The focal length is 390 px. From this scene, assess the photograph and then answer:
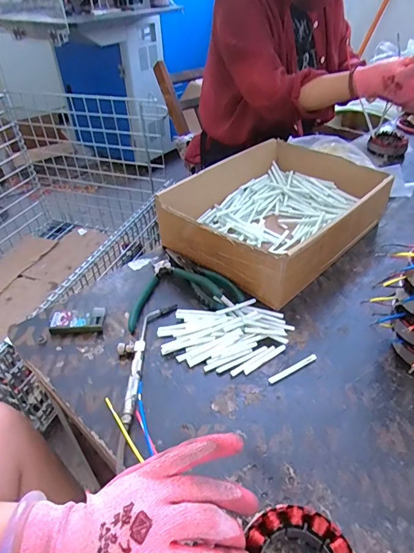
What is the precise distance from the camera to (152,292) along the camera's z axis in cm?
54.5

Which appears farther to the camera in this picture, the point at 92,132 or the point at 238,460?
the point at 92,132

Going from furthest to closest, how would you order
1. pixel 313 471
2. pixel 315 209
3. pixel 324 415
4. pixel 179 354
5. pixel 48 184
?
pixel 48 184 > pixel 315 209 > pixel 179 354 > pixel 324 415 > pixel 313 471

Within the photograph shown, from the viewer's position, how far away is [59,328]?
482 mm

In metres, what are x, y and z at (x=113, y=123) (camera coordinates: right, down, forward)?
(-0.292, -0.477, 1.205)

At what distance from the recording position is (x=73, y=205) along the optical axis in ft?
5.002

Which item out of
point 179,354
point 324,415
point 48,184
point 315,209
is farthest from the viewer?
point 48,184

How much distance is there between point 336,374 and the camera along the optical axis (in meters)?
0.430

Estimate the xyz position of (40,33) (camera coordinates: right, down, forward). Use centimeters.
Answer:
(-73.4, -106.9, 169.8)

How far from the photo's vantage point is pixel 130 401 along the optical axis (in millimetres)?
397

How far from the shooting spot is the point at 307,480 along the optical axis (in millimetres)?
346

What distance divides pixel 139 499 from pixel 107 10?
5.843ft

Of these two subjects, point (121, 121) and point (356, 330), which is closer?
point (356, 330)

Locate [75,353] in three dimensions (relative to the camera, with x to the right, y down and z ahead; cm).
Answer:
(-15.9, 9.2, 46.3)

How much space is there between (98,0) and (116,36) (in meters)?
0.141

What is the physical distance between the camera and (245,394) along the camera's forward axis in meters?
0.413

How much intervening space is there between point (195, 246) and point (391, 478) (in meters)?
0.349

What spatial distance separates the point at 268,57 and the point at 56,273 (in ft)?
3.025

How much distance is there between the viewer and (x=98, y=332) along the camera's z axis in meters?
0.485

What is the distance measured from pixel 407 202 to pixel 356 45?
1466mm

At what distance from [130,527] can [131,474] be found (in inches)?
1.48

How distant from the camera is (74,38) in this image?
1.478m

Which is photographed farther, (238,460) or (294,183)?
(294,183)
